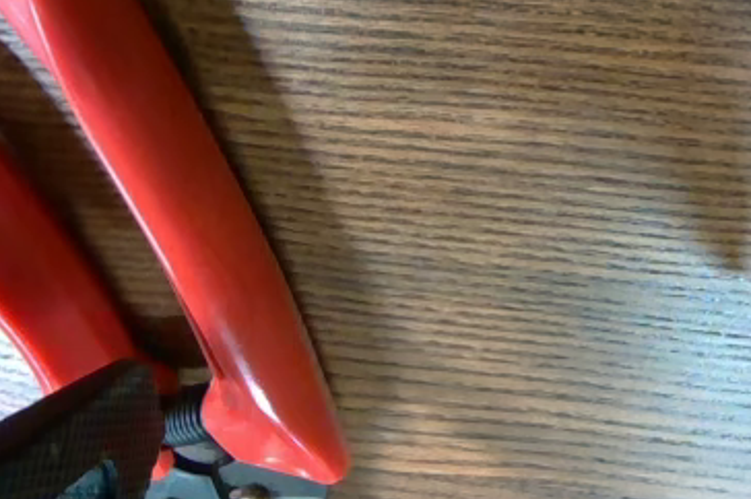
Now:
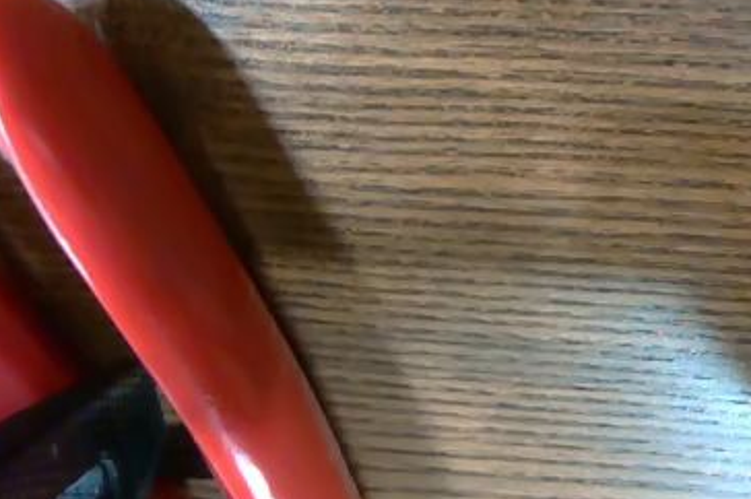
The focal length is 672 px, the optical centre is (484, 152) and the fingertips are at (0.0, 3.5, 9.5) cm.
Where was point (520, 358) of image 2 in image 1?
[460, 280]
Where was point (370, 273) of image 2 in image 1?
[334, 201]
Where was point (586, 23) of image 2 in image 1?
out of view
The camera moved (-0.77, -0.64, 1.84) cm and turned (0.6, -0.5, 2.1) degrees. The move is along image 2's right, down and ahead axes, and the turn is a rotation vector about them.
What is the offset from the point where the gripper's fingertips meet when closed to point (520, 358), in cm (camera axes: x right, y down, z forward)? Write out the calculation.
Same point in image 1: (460, 280)
Lens distortion: small
Corrected for the turn = (460, 280) rotated by (-0.6, 0.5, -2.1) degrees = (471, 288)
Shift in y = 288 - 358 = -70 px
Pixels from centre = 288 - 152 = 136 px
Depth = (focal length * move down - pixels from centre * move ahead) / shift = (672 * (-0.64) - 136 * 1.84) / (-70) = (-430.08 - 250.24) / (-70) = -680.32 / (-70) = 9.7 cm
Right of the camera = (x - centre x) * depth / focal length = (520 - 484) * 9.7 / 672 = 0.5 cm
Down from the camera = (y - centre y) * depth / focal length = (358 - 152) * 9.7 / 672 = 3.0 cm
From the fingertips = (right, down, depth) - fingertips = (0.5, 3.0, 9.7) - (0.0, 3.5, 9.5) = (0.5, -0.5, 0.2) cm
Between the fingers? yes
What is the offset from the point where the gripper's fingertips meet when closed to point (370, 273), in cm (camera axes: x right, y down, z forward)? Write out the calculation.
Same point in image 1: (334, 201)
Lens distortion: small
Corrected for the turn = (334, 201) rotated by (-0.6, 0.5, -2.1) degrees = (342, 213)
Shift in y = 213 - 273 = -60 px
Pixels from centre = 213 - 152 = 61 px
Depth = (focal length * move down - pixels from centre * move ahead) / shift = (672 * (-0.64) - 61 * 1.84) / (-60) = (-430.08 - 112.24) / (-60) = -542.32 / (-60) = 9.0 cm
Right of the camera = (x - centre x) * depth / focal length = (370 - 484) * 9.0 / 672 = -1.5 cm
Down from the camera = (y - centre y) * depth / focal length = (273 - 152) * 9.0 / 672 = 1.6 cm
From the fingertips = (right, down, depth) - fingertips = (-1.5, 1.6, 9.0) - (0.0, 3.5, 9.5) = (-1.5, -1.9, -0.5) cm
Between the fingers? no
